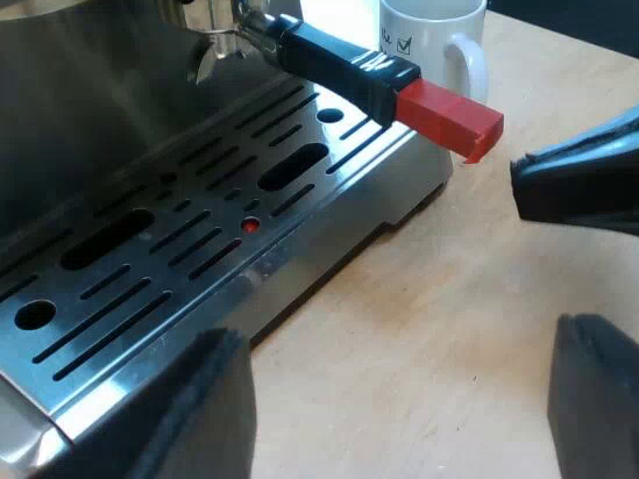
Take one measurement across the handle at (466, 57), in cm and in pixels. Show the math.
Actual span ≈ 4.8 cm
Edges: (454, 35), (487, 93)
Apparent span = √((487 − 454)² + (93 − 35)²) = 67 px
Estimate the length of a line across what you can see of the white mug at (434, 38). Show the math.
Actual span ≈ 7.6 cm
Edges: (380, 38), (481, 38)
Apparent span = 481 − 380 = 101 px
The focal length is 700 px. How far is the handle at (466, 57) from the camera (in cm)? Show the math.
Distance = focal length × actual span ÷ apparent span = 700 × 4.8 ÷ 67 = 50.1 cm
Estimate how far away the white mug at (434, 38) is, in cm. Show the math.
Distance = focal length × actual span ÷ apparent span = 700 × 7.6 ÷ 101 = 52.7 cm
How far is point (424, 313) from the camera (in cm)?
42.6
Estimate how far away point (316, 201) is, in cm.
41.3
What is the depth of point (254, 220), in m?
0.40
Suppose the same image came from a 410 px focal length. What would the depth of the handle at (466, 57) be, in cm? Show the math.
Distance = focal length × actual span ÷ apparent span = 410 × 4.8 ÷ 67 = 29.4 cm
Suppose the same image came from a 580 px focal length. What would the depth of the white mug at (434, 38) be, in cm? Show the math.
Distance = focal length × actual span ÷ apparent span = 580 × 7.6 ÷ 101 = 43.6 cm
